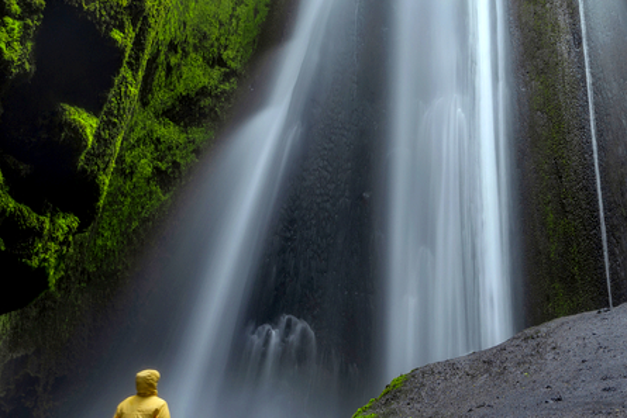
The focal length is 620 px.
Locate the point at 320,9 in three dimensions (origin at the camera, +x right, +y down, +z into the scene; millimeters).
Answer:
(136, -3797, 11596)

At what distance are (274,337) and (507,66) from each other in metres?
5.72

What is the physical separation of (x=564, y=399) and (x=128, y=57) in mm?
5485

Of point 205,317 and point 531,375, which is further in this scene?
point 205,317

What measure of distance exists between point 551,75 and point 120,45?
5607 mm

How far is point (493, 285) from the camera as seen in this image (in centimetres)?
813

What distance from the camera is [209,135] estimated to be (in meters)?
10.2

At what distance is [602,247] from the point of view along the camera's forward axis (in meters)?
7.18

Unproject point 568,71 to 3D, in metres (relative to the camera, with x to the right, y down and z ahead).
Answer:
(3.66, -1.97, 8.26)

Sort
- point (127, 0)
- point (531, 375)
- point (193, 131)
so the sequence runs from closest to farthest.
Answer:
point (531, 375) < point (127, 0) < point (193, 131)

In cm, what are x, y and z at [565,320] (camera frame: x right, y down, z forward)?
(159, 71, 380)

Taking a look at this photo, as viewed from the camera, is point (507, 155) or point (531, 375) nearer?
point (531, 375)

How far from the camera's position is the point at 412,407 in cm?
333

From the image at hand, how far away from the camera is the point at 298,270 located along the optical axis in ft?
35.7

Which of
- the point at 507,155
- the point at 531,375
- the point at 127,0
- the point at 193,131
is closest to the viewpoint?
the point at 531,375

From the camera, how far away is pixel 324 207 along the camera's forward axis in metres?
10.9

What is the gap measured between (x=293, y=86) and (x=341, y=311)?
3961 millimetres

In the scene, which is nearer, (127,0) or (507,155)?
(127,0)

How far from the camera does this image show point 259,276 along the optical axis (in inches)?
426

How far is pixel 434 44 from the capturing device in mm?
10661

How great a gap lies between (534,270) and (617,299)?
1080 mm

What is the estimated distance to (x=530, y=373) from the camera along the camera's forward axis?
3.22 meters

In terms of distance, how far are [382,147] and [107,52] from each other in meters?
5.48
